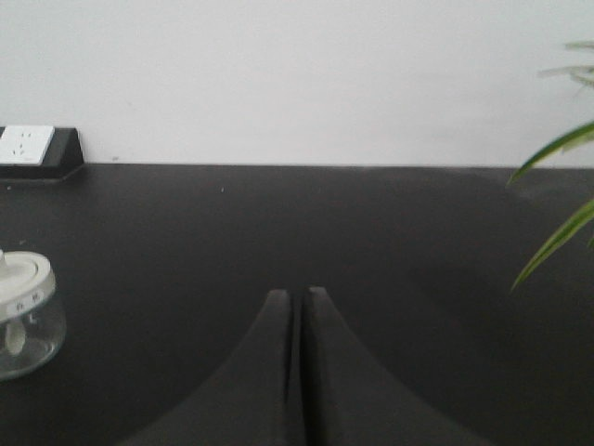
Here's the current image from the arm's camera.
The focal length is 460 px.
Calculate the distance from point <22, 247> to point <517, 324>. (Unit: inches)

about 22.8 inches

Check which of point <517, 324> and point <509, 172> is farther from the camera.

point <509, 172>

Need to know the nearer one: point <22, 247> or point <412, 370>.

point <412, 370>

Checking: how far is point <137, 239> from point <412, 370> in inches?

about 15.1 inches

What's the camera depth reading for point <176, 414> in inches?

about 3.0 inches

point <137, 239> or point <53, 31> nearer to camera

point <137, 239>

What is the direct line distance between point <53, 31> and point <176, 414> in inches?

about 34.0 inches

